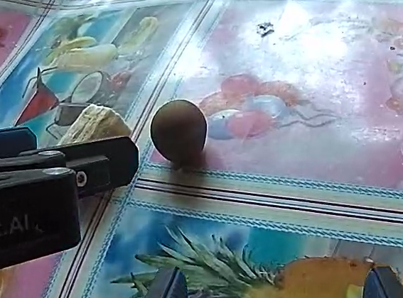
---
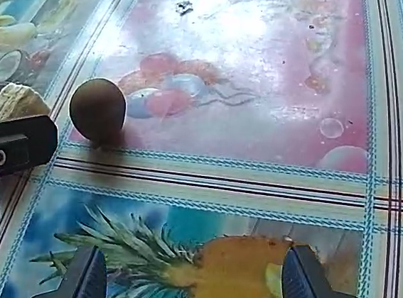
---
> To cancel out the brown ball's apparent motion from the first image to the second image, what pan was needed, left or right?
left
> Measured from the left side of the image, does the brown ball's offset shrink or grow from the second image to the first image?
grow
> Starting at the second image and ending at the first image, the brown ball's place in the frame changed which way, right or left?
right
